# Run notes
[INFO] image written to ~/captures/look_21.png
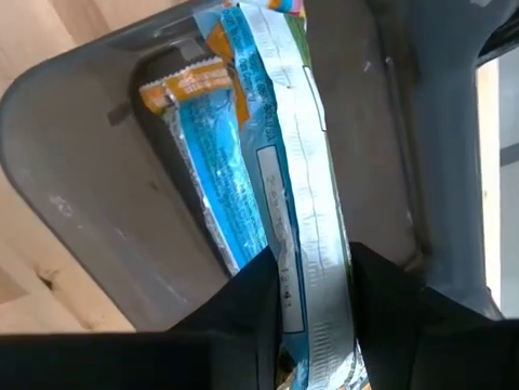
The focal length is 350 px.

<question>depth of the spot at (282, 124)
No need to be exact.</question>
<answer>It's about 8 centimetres away.</answer>
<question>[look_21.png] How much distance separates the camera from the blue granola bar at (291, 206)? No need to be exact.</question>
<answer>It's about 8 centimetres away.</answer>
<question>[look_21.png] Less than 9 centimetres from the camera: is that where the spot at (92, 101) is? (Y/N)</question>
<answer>N</answer>
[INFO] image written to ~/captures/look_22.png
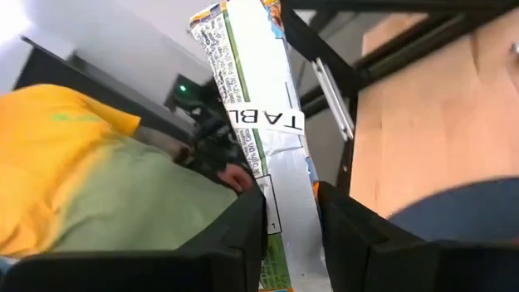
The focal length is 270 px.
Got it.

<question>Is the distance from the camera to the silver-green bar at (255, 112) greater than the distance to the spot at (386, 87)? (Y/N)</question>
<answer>N</answer>
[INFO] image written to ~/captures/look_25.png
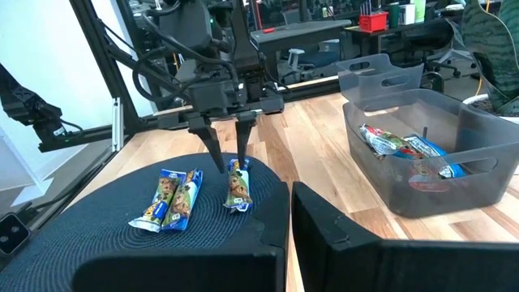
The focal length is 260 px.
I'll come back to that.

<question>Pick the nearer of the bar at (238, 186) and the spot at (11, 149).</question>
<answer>The bar at (238, 186) is closer.</answer>
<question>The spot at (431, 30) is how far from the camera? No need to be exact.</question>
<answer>Approximately 306 centimetres.</answer>
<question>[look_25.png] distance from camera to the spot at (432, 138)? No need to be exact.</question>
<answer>The spot at (432, 138) sits about 41 centimetres away.</answer>
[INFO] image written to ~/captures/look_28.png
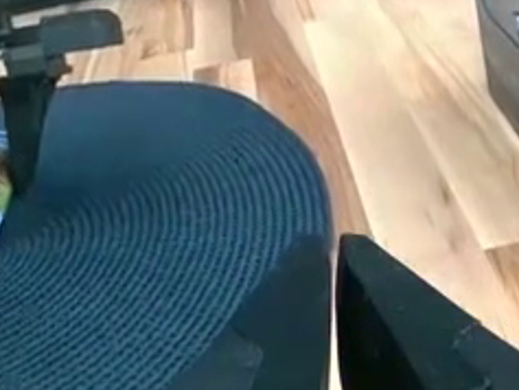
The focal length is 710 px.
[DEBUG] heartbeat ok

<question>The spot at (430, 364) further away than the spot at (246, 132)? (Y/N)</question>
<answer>N</answer>
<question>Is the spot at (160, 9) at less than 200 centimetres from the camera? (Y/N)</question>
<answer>Y</answer>
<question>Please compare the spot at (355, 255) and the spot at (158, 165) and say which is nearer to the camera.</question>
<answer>The spot at (355, 255) is closest.</answer>
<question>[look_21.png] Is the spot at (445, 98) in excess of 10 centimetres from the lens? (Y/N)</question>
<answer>Y</answer>
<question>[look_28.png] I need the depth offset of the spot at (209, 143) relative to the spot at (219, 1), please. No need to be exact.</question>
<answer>Estimated -22 centimetres.</answer>
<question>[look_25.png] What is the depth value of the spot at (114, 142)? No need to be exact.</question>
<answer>I'd estimate 67 centimetres.</answer>
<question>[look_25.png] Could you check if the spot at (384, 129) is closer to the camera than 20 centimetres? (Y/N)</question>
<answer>N</answer>
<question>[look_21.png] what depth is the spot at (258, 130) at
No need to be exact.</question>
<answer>Roughly 8 centimetres from the viewpoint.</answer>
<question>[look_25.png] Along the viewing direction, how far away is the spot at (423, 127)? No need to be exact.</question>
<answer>I'd estimate 42 centimetres.</answer>
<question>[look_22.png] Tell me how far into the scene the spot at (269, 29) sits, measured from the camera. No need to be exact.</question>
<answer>It's roughly 9 centimetres from the lens.</answer>
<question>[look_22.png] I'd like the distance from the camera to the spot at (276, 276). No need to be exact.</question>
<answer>Its depth is about 9 centimetres.</answer>
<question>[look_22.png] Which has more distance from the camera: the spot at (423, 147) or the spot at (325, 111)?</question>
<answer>That would be the spot at (325, 111).</answer>
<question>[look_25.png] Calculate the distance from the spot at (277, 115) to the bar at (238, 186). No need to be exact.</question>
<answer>Around 33 centimetres, point to point.</answer>
